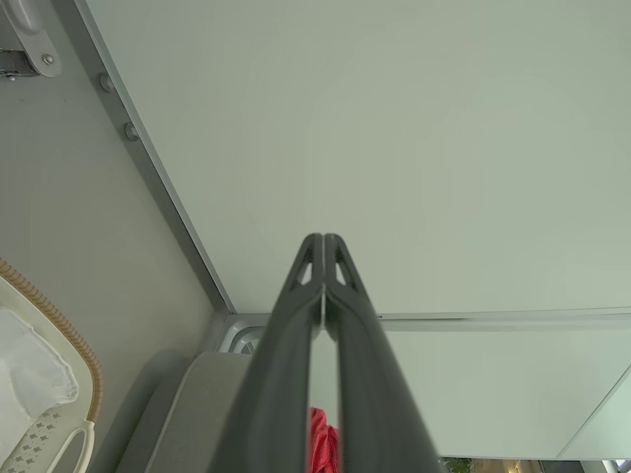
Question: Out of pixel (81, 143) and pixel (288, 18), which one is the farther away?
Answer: Pixel (81, 143).

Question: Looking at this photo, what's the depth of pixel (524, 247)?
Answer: About 661 millimetres.

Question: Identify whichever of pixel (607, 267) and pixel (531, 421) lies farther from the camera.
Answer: Pixel (531, 421).

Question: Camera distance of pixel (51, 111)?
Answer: About 496 millimetres.

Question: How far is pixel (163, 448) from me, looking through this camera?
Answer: About 556 millimetres.

